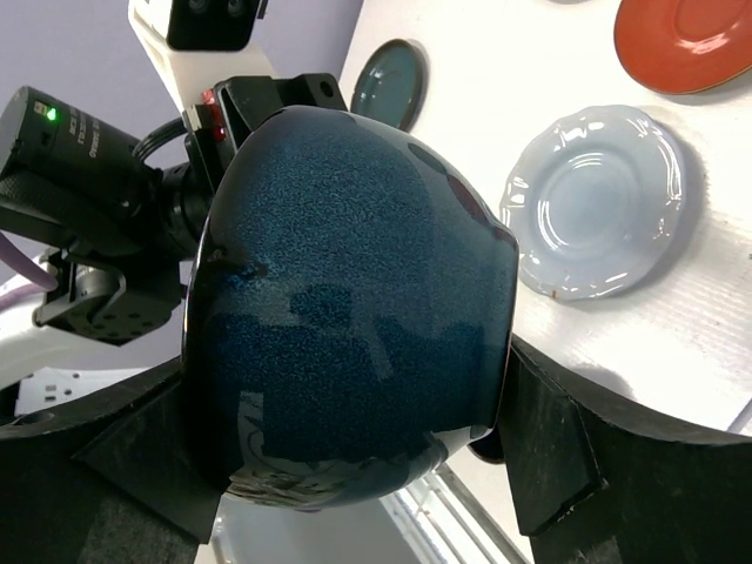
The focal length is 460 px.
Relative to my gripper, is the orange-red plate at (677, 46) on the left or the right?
Right, that's it.
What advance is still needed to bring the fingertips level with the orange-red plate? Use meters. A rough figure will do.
I'd say 0.24 m.
